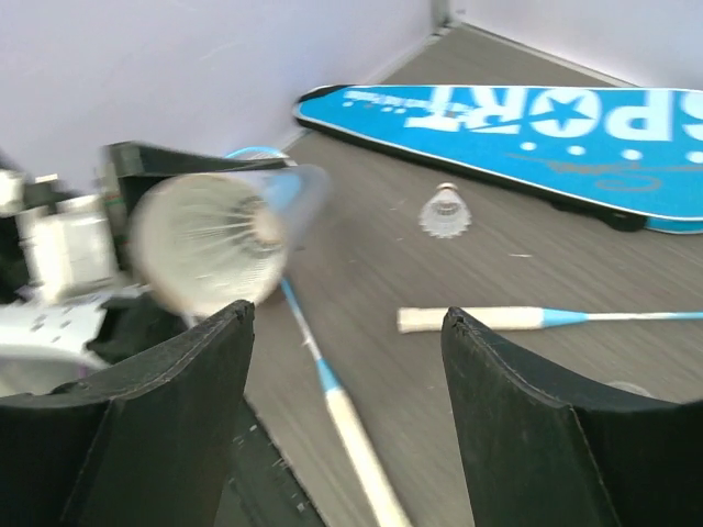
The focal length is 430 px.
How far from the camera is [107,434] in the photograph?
0.06 metres

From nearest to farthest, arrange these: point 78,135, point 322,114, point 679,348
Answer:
point 679,348
point 78,135
point 322,114

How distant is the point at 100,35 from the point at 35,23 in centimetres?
6.8

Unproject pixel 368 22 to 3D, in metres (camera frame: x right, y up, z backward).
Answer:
(0.029, 0.448, -0.794)

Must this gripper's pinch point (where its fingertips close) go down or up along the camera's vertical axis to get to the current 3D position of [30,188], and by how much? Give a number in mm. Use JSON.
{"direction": "up", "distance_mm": 55}

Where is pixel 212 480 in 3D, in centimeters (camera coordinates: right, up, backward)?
(-3.6, -5.5, -10.8)

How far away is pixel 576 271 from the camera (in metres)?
0.51

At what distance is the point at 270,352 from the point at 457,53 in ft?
2.05

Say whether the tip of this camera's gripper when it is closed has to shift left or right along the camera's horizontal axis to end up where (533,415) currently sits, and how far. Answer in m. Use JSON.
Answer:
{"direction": "right", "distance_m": 0.034}

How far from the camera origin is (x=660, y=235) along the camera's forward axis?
50.6cm

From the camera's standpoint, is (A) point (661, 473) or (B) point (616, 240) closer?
(A) point (661, 473)

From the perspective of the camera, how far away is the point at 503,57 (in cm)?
74.3

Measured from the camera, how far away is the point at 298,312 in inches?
22.40

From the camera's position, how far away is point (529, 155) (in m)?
0.60

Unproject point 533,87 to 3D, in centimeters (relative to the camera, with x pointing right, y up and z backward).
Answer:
(28.1, 27.5, -66.6)

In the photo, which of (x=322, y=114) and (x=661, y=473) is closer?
(x=661, y=473)

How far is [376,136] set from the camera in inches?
27.22

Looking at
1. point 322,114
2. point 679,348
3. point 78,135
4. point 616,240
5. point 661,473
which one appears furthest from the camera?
point 322,114

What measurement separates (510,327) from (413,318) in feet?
0.35

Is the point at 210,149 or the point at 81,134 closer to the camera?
the point at 81,134

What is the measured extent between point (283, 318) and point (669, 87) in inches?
25.60

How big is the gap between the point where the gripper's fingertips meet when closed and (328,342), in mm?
401

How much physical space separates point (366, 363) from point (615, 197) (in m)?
0.37

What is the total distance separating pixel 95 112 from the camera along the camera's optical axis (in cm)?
61.0

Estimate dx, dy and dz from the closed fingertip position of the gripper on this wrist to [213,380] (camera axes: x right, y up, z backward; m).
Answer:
(-0.032, -0.012, 0.041)

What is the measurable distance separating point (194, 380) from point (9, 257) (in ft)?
0.92

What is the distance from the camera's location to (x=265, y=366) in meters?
0.55
